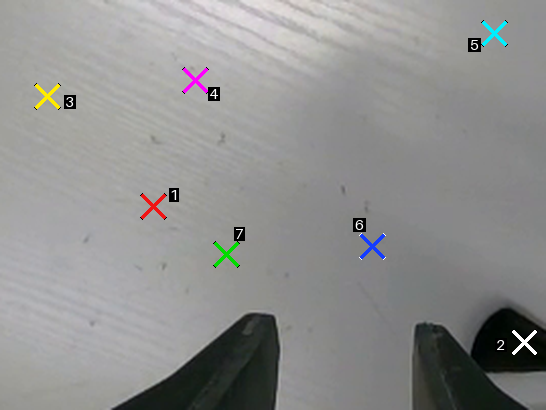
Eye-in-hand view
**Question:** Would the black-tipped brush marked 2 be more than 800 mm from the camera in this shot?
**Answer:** no

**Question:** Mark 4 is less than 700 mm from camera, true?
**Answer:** yes

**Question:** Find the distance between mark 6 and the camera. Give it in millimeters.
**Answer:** 322 mm

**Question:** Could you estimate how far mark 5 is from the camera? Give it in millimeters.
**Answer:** 305 mm

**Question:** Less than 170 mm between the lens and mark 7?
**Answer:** no

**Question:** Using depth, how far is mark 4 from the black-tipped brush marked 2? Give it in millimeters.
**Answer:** 168 mm

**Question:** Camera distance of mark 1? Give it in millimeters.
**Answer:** 328 mm

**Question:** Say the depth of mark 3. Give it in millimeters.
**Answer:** 325 mm

